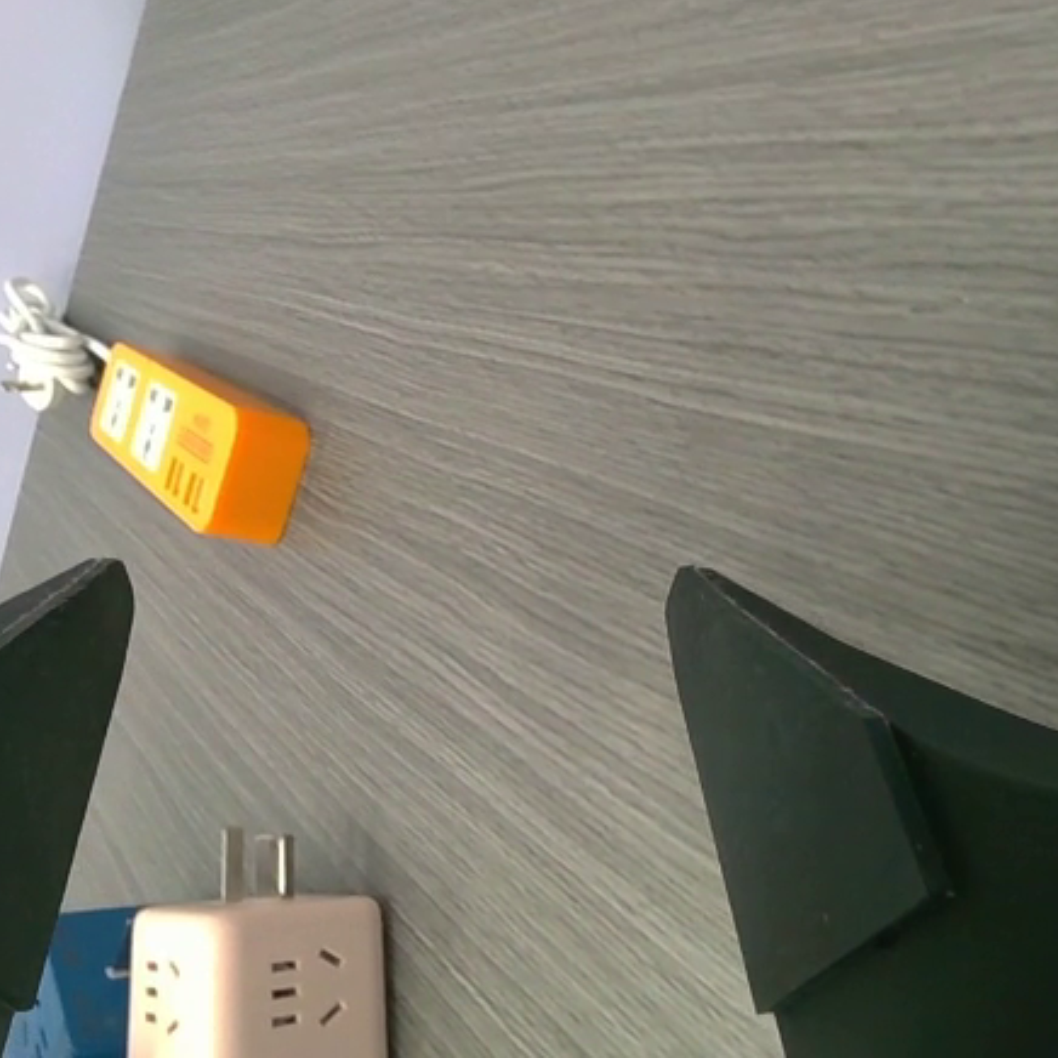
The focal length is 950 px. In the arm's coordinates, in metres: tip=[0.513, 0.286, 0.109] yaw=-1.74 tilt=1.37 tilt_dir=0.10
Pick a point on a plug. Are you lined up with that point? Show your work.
Plug: at (265, 971)
Going straight down, the gripper lands at: (724, 653)
Offset right in the picture ≈ -0.119 m
Offset up in the picture ≈ -0.070 m
Picture right, in the arm's axes = (cos(yaw), sin(yaw)) = (cos(-1.74), sin(-1.74)) = (-0.168, -0.986)
Picture up, in the arm's axes = (-sin(yaw), cos(yaw)) = (0.986, -0.168)
Move = offset right × picture right + offset up × picture up = -0.119 × (-0.168, -0.986) + (-0.070) × (0.986, -0.168) = (-0.049, 0.129) m
Goal = tip + move = (0.513, 0.286) + (-0.049, 0.129) = (0.464, 0.415) m
Distance to move = √((-0.049)² + 0.129²) = 0.138 m
Lined up (within 0.02 m)? 0.138 ≥ 0.02, so no
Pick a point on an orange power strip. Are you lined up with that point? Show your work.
Orange power strip: at (222, 457)
Going straight down, the gripper lands at: (724, 653)
Offset right in the picture ≈ -0.175 m
Offset up in the picture ≈ 0.090 m
Picture right, in the arm's axes = (cos(yaw), sin(yaw)) = (cos(-1.74), sin(-1.74)) = (-0.168, -0.986)
Picture up, in the arm's axes = (-sin(yaw), cos(yaw)) = (0.986, -0.168)
Move = offset right × picture right + offset up × picture up = -0.175 × (-0.168, -0.986) + 0.090 × (0.986, -0.168) = (0.118, 0.157) m
Goal = tip + move = (0.513, 0.286) + (0.118, 0.157) = (0.631, 0.443) m
Distance to move = √(0.118² + 0.157²) = 0.196 m
Lined up (within 0.02 m)? 0.196 ≥ 0.02, so no
